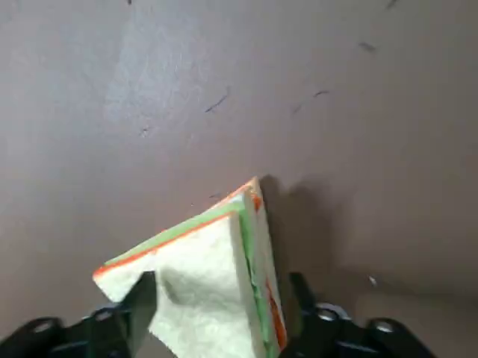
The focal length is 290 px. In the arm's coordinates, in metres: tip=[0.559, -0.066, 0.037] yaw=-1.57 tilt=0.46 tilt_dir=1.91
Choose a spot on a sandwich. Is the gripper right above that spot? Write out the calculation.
Sandwich: pixel (201, 291)
Spot straight below the gripper: (224, 281)
Offset right in the image ≈ -0.003 m
Offset up in the image ≈ 0.005 m (measured in the arm's xy plane; from this camera angle, the point appears below the landing spot)
Image right, in the arm's axes = (cos(yaw), sin(yaw)) = (cos(-1.57), sin(-1.57)) = (0.001, -1.000)
Image up, in the arm's axes = (-sin(yaw), cos(yaw)) = (1.000, 0.001)
Move = offset right · image right + offset up · image up = -0.003 · (0.001, -1.000) + 0.005 · (1.000, 0.001) = (0.005, 0.003) m
Target = tip + move = (0.559, -0.066) + (0.005, 0.003) = (0.564, -0.063) m
Length of the move = √(0.005² + 0.003²) = 0.006 m
Lined up (within 0.02 m)? 0.006 < 0.02, so yes
